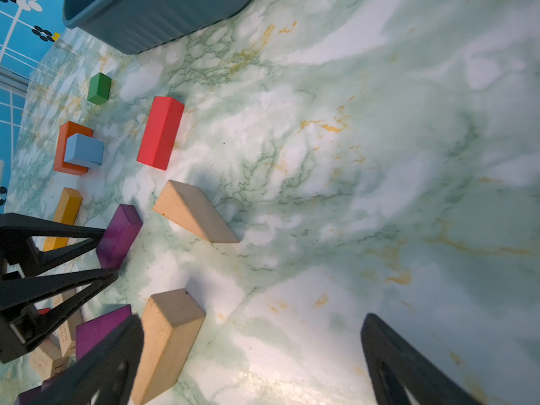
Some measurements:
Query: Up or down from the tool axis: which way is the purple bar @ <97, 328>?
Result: For pointing at the purple bar @ <97, 328>, the required vertical shift in the gripper's own frame is down.
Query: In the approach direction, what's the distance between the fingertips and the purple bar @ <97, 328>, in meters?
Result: Still 0.070 m.
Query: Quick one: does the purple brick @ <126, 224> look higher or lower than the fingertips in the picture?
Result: The purple brick @ <126, 224> is higher in the picture.
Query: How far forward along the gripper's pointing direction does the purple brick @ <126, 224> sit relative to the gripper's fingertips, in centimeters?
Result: Approximately 11.4 cm.
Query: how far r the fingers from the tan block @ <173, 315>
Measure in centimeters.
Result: I estimate 7.0 cm.
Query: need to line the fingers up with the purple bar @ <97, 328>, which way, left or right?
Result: Hmm, left.
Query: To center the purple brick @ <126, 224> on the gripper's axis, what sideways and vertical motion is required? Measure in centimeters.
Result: It's 11.2 cm to the left and 2.6 cm down.
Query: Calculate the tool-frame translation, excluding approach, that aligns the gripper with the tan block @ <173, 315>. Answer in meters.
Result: The sideways and vertical offset from the gripper's axis to the tan block @ <173, 315> is 0.047 m to the left and 0.039 m down.
